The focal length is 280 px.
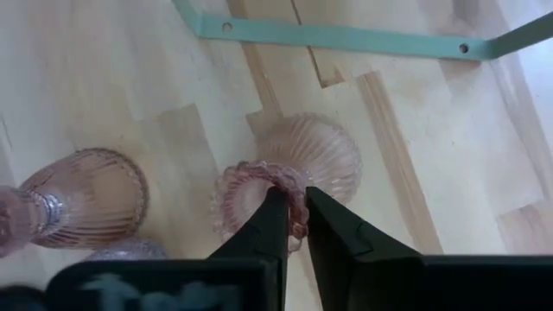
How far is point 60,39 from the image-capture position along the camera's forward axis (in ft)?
0.642

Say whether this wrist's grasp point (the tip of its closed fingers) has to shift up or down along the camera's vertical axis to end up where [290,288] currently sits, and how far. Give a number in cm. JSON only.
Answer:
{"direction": "down", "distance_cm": 7.5}

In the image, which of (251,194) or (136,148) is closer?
(251,194)

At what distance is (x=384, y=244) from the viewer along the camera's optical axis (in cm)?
6.5

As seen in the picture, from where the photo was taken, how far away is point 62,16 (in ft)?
0.643

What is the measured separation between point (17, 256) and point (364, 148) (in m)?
0.252

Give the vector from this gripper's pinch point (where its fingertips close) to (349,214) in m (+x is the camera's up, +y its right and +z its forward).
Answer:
(0.001, 0.011, -0.027)

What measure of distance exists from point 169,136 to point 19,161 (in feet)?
0.343

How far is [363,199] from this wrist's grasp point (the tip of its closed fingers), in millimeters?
105

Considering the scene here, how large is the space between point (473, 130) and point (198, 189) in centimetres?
20.3

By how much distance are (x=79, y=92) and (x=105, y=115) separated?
0.080 ft

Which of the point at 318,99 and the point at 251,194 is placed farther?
the point at 318,99

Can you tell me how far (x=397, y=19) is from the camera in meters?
0.203

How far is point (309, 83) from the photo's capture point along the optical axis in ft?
0.659

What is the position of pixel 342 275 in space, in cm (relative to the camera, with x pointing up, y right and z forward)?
(-2.9, 1.6, 6.8)

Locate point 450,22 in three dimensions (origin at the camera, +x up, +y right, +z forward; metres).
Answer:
(0.098, 0.128, 0.205)

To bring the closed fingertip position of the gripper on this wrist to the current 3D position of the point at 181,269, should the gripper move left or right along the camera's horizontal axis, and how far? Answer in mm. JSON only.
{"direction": "left", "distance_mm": 22}

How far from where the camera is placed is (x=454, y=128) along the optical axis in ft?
0.667

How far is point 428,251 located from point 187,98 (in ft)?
0.664

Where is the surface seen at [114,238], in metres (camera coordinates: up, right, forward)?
(-0.053, -0.104, 0.180)

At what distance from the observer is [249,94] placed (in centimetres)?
19.9

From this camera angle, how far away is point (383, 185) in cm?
20.1

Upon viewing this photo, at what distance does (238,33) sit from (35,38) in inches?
5.54

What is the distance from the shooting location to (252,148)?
19.9cm

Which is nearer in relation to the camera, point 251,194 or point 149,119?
point 251,194
